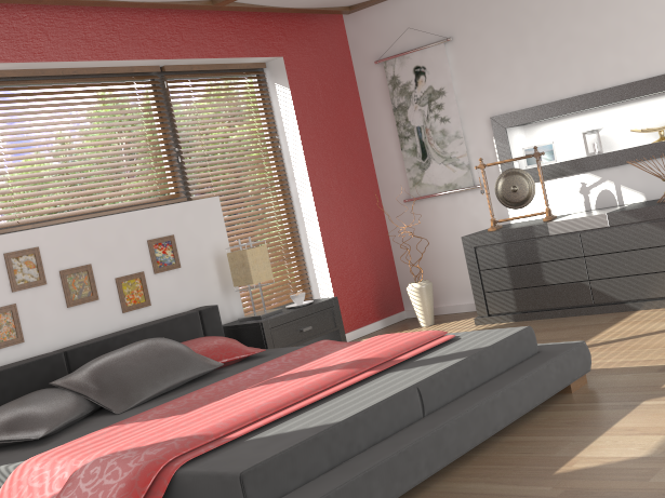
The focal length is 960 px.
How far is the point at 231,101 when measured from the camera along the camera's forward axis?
6712 millimetres

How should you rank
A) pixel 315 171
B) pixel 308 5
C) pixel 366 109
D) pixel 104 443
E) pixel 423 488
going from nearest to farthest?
pixel 423 488, pixel 104 443, pixel 308 5, pixel 315 171, pixel 366 109

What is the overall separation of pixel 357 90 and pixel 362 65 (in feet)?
0.64

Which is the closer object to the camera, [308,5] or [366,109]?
[308,5]

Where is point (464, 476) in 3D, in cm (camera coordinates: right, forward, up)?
(46, 332, -79)

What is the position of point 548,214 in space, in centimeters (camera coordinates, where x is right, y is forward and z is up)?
(142, 624, 23)

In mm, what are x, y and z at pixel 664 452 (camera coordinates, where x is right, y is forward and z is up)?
(1082, 3117, -662)

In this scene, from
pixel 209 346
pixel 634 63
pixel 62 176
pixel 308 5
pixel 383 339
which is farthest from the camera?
pixel 308 5

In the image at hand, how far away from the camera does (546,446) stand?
11.3ft

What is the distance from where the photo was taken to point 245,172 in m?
6.65

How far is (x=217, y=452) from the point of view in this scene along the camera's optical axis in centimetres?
312

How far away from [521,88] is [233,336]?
264 centimetres

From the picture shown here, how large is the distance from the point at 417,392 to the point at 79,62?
10.2ft

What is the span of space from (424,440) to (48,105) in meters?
3.32

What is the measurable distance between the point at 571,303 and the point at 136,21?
10.5ft

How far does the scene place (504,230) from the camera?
621 centimetres

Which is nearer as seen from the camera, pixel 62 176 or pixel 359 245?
pixel 62 176

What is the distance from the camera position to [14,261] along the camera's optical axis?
4.90 meters

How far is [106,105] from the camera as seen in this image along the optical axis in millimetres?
5885

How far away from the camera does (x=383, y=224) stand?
7464mm

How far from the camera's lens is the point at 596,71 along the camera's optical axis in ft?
20.4

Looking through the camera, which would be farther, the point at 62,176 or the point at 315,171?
the point at 315,171

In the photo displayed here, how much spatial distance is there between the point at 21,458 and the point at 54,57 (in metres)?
2.52
